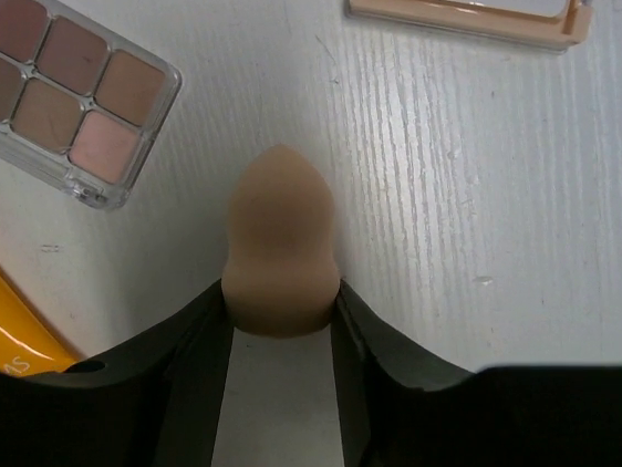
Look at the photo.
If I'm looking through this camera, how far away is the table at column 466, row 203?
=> About 5.7 inches
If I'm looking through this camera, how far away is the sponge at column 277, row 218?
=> About 4.7 inches
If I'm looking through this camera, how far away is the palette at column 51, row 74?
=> About 5.4 inches
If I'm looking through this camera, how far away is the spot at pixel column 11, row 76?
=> About 5.4 inches
